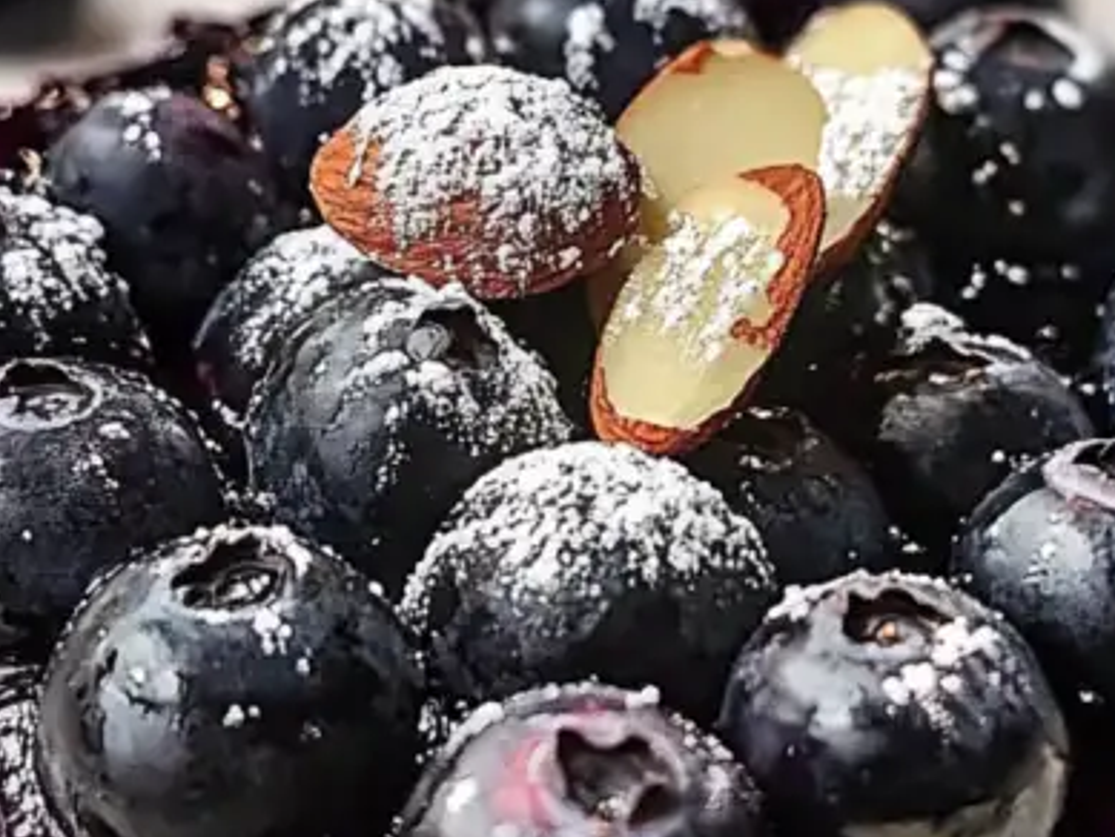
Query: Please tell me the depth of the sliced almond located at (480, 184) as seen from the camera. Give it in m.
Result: 0.22 m
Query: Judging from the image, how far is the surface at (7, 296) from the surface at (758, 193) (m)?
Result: 0.04 m
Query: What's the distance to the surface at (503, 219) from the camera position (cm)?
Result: 22 cm
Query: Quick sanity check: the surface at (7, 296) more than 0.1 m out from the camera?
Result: yes
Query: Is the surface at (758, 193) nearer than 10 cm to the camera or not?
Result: no
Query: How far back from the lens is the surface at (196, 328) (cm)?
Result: 23 cm
